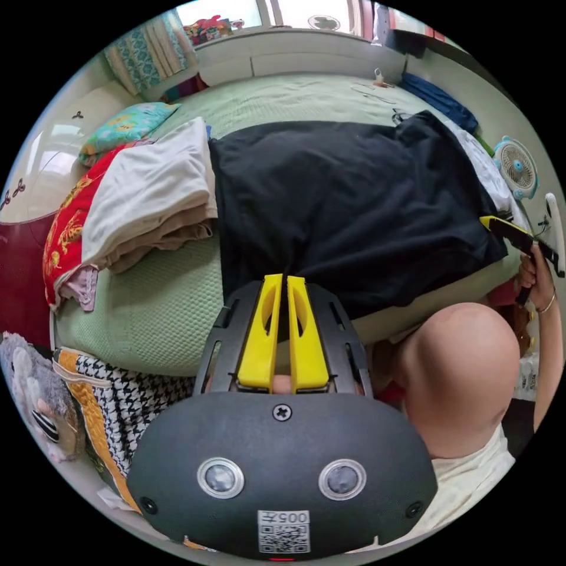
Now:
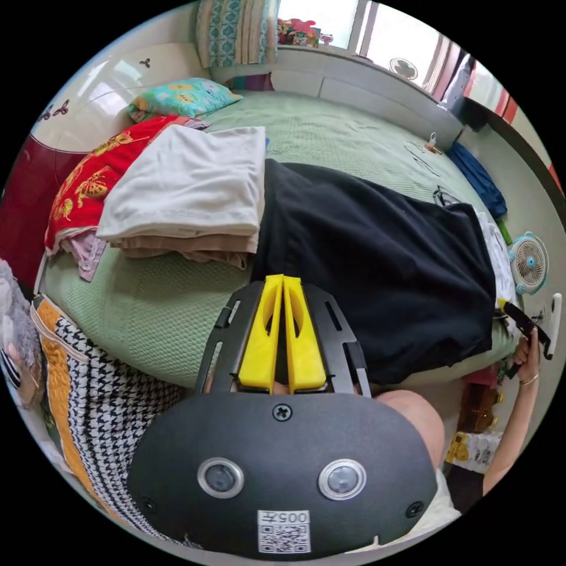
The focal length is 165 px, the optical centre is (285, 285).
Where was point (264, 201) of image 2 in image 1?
[213, 173]
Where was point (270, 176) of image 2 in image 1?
[214, 152]
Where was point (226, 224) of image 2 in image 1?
[180, 200]
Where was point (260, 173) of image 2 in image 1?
[203, 151]
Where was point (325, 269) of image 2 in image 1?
[288, 207]
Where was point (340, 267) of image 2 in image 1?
[304, 201]
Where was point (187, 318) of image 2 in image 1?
[176, 302]
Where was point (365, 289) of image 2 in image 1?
[339, 214]
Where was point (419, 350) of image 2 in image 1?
[426, 263]
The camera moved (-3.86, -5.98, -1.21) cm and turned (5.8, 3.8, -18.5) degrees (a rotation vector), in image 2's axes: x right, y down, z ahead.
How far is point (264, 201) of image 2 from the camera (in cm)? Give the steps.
In image 1: (213, 173)
Lens distortion: too large to triangulate
Estimated depth ≈ 24.6 cm
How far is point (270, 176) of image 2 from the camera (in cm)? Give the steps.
In image 1: (214, 152)
Lens distortion: too large to triangulate
Estimated depth ≈ 26.9 cm
